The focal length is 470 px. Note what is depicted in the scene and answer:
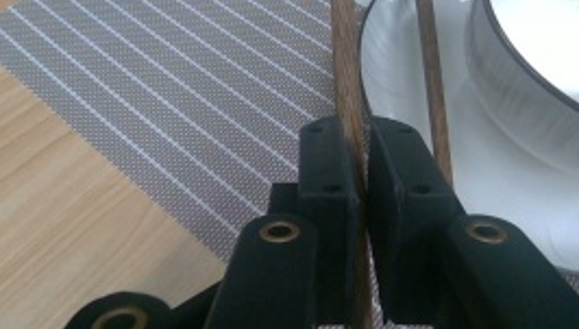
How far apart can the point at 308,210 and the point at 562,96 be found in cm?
10.3

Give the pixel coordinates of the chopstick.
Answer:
(342, 33)

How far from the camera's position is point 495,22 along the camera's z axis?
0.151 m

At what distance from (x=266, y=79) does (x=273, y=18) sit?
1.62 inches

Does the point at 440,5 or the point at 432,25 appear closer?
the point at 432,25

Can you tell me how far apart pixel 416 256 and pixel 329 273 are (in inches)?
0.58

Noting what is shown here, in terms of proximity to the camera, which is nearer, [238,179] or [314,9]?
[238,179]

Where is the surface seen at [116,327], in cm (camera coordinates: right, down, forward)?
(-2.2, 2.1, 6.2)

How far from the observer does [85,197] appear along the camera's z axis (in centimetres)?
20.7

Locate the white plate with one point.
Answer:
(503, 208)

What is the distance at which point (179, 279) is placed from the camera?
19.0 cm

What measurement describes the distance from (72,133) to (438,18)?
185mm

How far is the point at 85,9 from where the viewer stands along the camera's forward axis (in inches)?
10.10

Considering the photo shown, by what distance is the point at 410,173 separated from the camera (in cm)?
8.2

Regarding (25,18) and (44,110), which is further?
(25,18)

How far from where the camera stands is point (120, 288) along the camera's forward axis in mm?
188

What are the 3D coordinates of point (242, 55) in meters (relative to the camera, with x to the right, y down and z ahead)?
(-0.024, -0.056, 0.239)

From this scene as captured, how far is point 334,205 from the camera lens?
78mm

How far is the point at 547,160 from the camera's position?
170 mm
